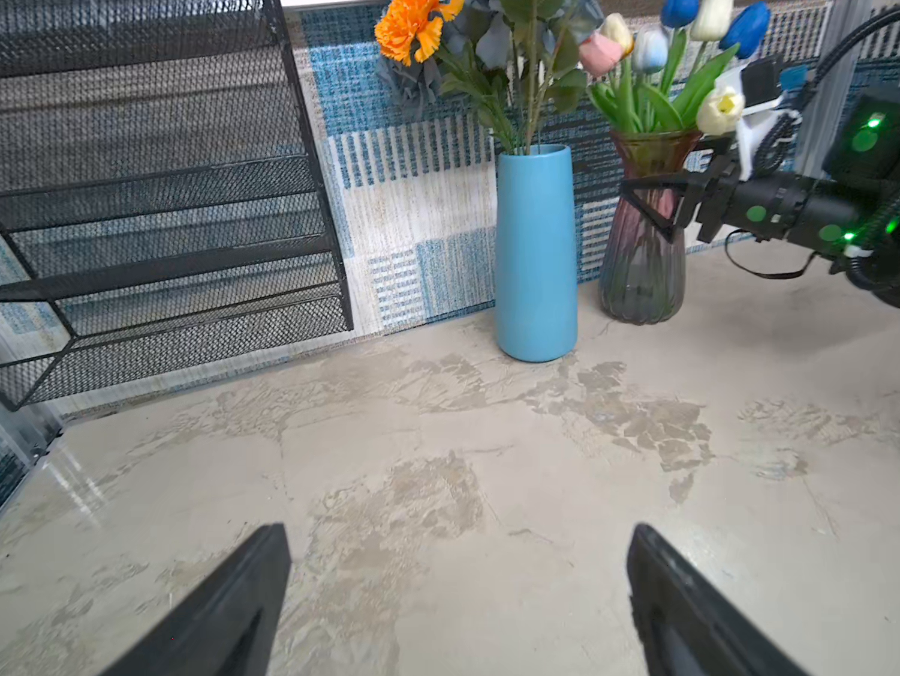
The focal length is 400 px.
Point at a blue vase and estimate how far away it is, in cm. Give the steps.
Location: (533, 179)
Endpoints: (496, 253), (576, 253)
Size in the image = 576 − 496 = 80 px
Physical size ≈ 8.4 cm
Depth = focal length × physical size / size in the image = 400 × 8.4 / 80 = 42.0 cm
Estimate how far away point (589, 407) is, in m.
0.41
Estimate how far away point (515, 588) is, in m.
0.27
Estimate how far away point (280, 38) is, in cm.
39.5
